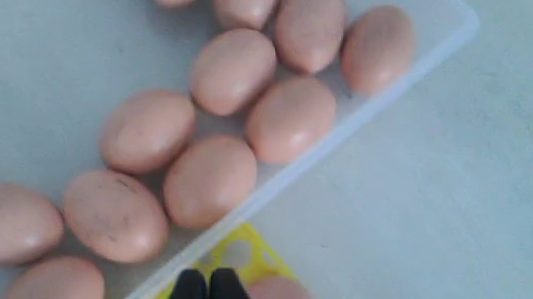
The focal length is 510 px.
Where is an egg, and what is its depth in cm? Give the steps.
Position in the image: (115, 216)
Endpoints: (71, 182), (161, 250)
Apparent size = sqrt((161 - 71)**2 + (250 - 182)**2) = 113 px
Actual size ~ 5.9 cm
Depth = focal length * actual size / apparent size = 510 * 5.9 / 113 = 26.6 cm
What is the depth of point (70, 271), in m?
0.25
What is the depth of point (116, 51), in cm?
33.5
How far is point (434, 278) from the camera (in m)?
0.30
